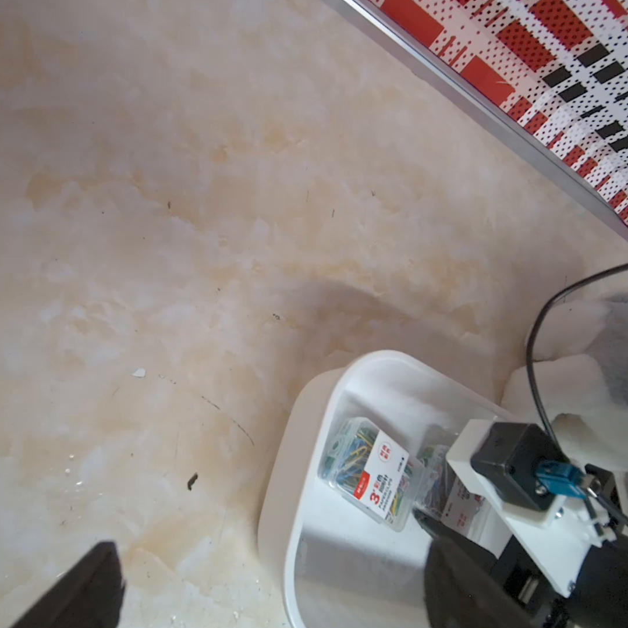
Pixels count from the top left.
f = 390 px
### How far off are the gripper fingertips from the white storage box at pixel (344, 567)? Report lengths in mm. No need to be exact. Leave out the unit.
219

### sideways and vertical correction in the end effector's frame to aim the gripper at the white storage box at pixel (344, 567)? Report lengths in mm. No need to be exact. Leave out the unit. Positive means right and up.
(53, -175)

